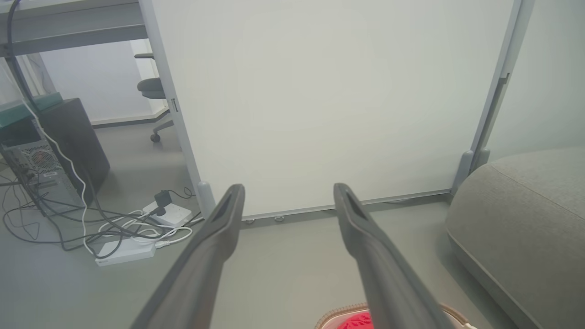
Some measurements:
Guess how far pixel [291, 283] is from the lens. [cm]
Approximately 65.7 cm

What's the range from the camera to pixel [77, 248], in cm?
Approximately 82.6 cm

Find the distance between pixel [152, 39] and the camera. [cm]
Approximately 51.1 cm

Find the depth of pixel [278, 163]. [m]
Approximately 0.729 m

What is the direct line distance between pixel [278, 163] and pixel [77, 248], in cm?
Approximately 86.1 cm

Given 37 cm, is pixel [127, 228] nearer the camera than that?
No

